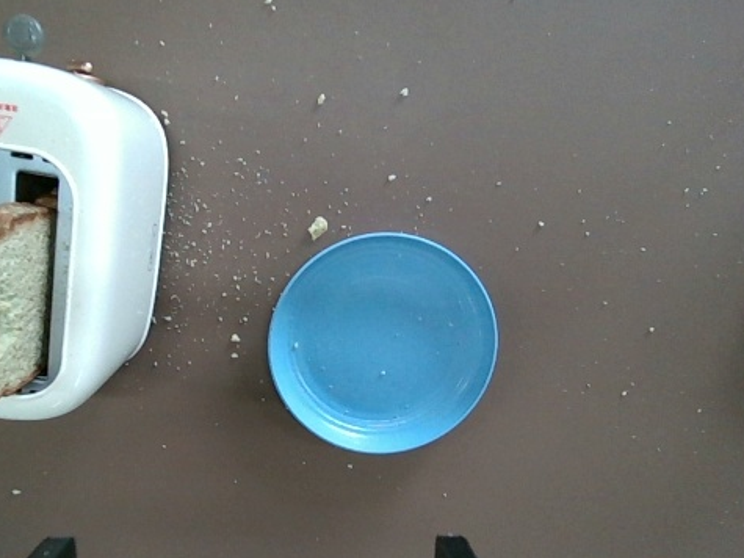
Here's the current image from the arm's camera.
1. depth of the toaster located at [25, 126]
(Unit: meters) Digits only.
0.344
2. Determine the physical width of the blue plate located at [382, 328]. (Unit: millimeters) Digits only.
196
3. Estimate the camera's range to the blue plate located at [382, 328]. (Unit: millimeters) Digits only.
536
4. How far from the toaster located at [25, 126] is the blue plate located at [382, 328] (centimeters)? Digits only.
32.2
